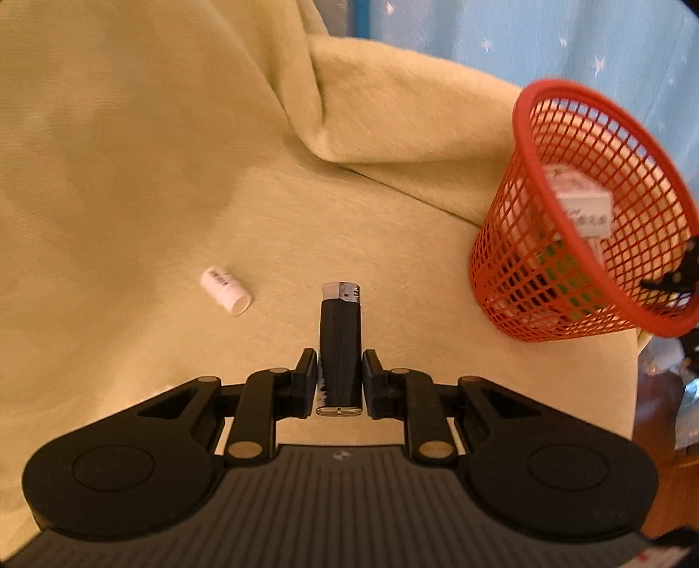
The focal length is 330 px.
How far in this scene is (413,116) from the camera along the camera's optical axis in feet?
1.005

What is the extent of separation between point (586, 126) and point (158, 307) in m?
0.473

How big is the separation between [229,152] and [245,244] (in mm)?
101

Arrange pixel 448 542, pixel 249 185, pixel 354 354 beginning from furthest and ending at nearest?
1. pixel 249 185
2. pixel 354 354
3. pixel 448 542

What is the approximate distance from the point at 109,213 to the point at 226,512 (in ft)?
0.816

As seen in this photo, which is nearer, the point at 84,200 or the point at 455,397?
the point at 455,397

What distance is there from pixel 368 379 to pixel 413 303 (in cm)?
20.1

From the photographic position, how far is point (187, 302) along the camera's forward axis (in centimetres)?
29.4

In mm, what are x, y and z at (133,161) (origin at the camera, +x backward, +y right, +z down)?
(-199, -173, -100)

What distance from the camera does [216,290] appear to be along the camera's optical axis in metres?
0.276

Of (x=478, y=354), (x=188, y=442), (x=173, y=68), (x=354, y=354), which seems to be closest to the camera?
(x=188, y=442)

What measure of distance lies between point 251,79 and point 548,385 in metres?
0.422

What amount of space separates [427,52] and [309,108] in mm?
186

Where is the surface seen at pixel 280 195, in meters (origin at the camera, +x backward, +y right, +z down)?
(-0.366, -0.087, -0.108)

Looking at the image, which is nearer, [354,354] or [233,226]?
[354,354]

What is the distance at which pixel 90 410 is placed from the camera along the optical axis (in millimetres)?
213

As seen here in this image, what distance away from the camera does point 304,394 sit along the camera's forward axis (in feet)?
0.341

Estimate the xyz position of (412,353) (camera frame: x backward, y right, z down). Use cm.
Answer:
(-28.5, 5.1, 5.7)

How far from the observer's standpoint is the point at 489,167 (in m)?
0.324

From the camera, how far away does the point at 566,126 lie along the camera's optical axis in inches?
9.77

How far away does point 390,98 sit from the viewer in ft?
0.990

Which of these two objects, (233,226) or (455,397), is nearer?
(455,397)

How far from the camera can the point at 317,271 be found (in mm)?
320
